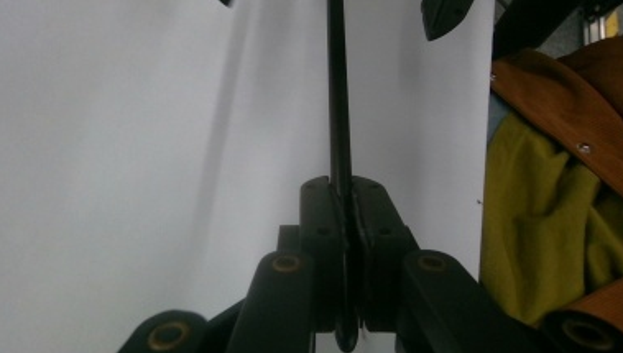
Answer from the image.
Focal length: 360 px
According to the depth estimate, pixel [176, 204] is 14.9 centimetres from the camera.
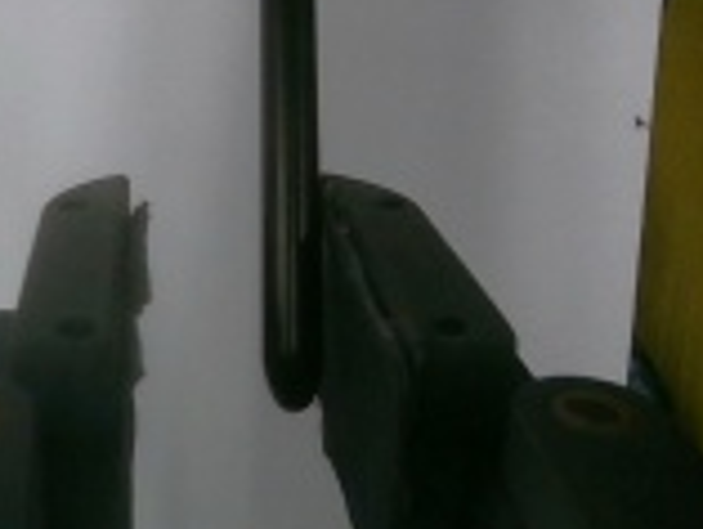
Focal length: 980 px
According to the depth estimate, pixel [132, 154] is 15.6 centimetres from the camera.
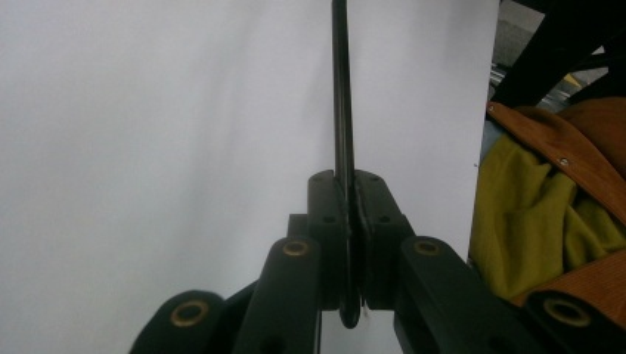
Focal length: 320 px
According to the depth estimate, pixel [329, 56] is 21.7 centimetres from the camera.
